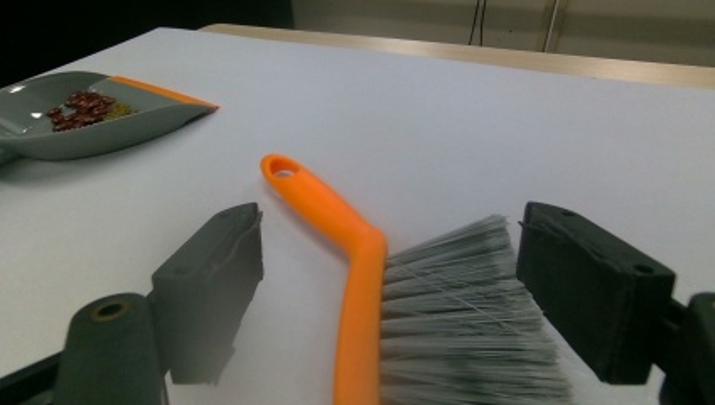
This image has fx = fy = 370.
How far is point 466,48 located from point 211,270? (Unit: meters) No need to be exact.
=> 0.45 metres.
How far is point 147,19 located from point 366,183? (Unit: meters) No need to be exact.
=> 0.89 metres.
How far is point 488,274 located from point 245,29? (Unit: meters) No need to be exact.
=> 0.57 metres.
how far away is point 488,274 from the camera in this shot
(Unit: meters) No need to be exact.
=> 0.16 metres.
